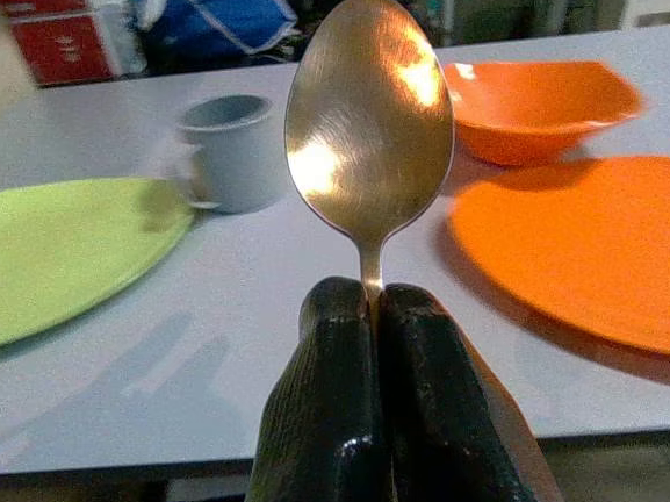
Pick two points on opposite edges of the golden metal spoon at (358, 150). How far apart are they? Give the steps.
Actual size ≈ 4.1 cm
Endpoints: (285, 116), (438, 187)
Size in pixels = √((438 − 285)² + (187 − 116)²) = 169 px
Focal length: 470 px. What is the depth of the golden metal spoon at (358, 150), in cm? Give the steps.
Depth = focal length × actual size / size in pixels = 470 × 4.1 / 169 = 11.4 cm
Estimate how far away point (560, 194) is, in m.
0.366
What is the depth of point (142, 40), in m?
0.824
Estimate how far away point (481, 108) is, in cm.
46.8
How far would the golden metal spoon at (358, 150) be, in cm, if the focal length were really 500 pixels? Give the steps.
Depth = focal length × actual size / size in pixels = 500 × 4.1 / 169 = 12.1 cm
